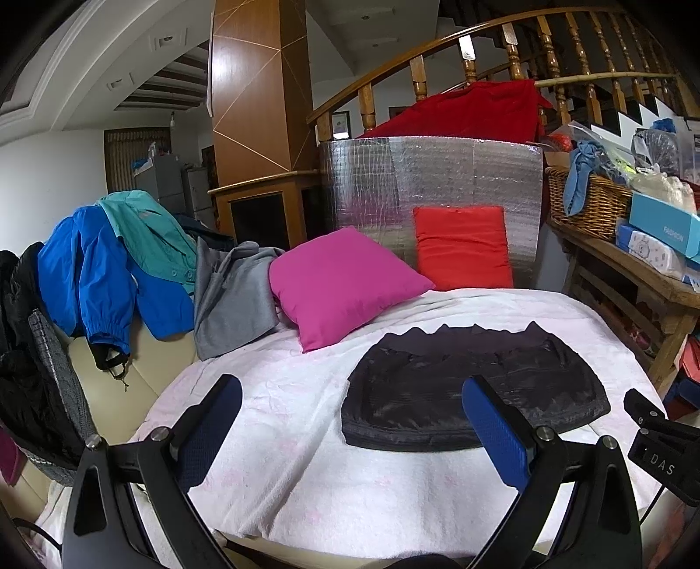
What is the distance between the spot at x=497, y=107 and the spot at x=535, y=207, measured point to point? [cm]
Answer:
48.4 cm
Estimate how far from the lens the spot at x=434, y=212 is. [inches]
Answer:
42.8 in
